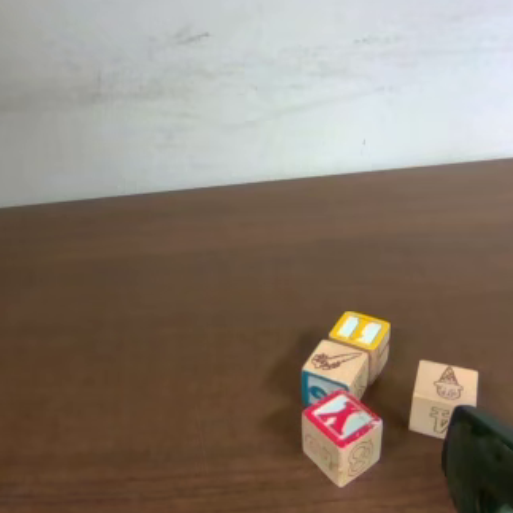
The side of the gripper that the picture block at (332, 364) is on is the right.
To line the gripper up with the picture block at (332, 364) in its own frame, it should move 0.08 m to the right and 0.12 m down.
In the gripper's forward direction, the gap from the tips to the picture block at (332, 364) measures 0.17 m.
